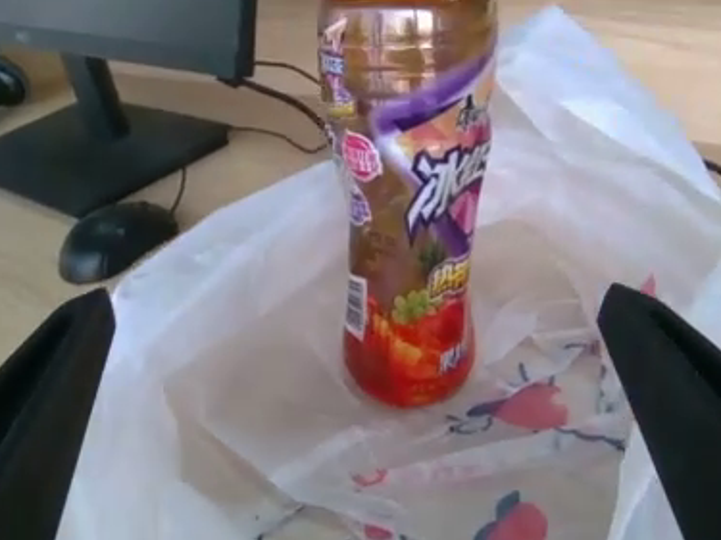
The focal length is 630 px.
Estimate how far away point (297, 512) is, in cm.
23.7
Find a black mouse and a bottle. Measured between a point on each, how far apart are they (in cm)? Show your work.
Black mouse: at (122, 229), depth ≈ 39.3 cm
Bottle: at (404, 35), depth ≈ 18.4 cm
Gap in the image plane ≈ 14.9 cm
Depth gap = 39.3 - 18.4 = 20.9 cm
Distance = √(gap in the image plane² + depth gap²) = √(14.9² + 20.9²) = 25.7 cm
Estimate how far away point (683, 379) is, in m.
0.096
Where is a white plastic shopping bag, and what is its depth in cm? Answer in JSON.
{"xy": [298, 515], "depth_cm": 23.6}
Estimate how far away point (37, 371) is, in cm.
9.6
